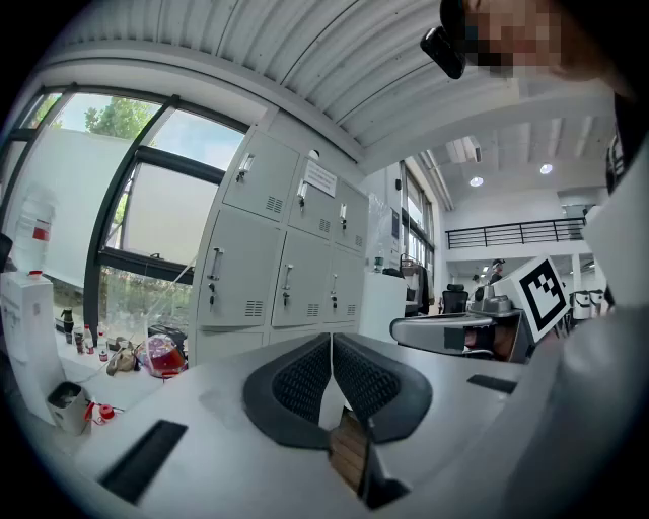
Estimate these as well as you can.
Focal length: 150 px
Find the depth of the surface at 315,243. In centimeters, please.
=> 77 centimeters
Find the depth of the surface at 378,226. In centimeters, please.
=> 120 centimeters
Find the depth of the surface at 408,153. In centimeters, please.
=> 138 centimeters
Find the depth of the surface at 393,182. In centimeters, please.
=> 244 centimeters
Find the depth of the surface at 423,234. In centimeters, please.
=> 402 centimeters
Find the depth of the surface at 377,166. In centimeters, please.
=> 171 centimeters
